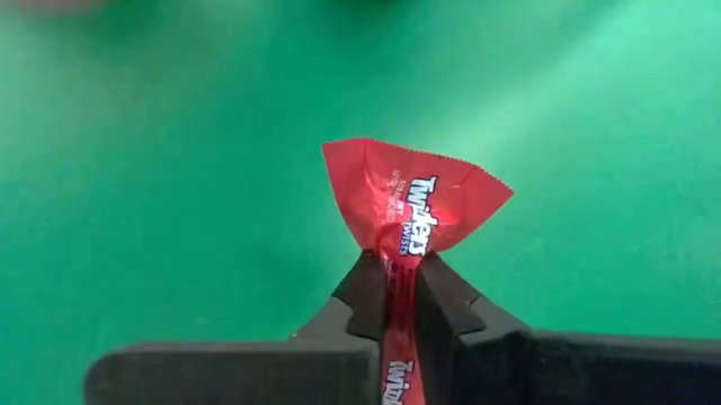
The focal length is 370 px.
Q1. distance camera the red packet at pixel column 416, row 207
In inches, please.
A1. It's about 3.8 in away.

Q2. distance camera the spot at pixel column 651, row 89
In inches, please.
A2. It's about 9.4 in away.

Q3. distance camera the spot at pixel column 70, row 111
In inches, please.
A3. It's about 7.4 in away.

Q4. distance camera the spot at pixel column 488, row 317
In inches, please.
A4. It's about 2.6 in away.

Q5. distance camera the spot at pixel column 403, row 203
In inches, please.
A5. It's about 3.8 in away.

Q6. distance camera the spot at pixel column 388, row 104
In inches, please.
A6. It's about 8.4 in away.

